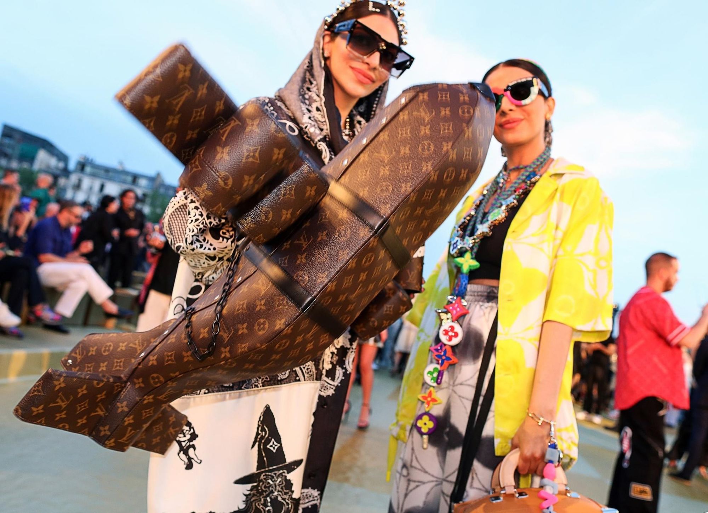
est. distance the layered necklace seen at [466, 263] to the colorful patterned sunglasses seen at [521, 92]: 0.39 metres
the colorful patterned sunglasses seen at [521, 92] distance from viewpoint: 1.59 metres
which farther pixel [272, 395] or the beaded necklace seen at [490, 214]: the beaded necklace seen at [490, 214]
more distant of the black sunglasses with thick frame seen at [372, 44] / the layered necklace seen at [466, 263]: the layered necklace
